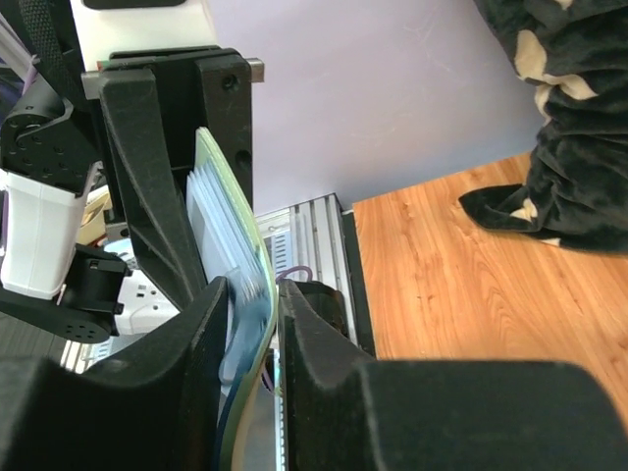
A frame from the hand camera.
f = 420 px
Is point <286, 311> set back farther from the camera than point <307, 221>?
no

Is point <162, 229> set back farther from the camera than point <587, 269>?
no

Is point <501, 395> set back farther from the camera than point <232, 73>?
no

